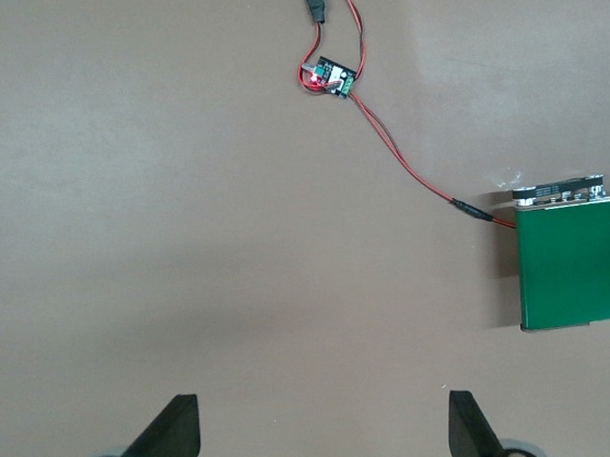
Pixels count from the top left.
length (the small circuit board at x=329, y=72): 5.0 cm.
the small circuit board at x=329, y=72 depth value: 51.5 cm.
the small circuit board at x=329, y=72 aperture needed: 3.4 cm.
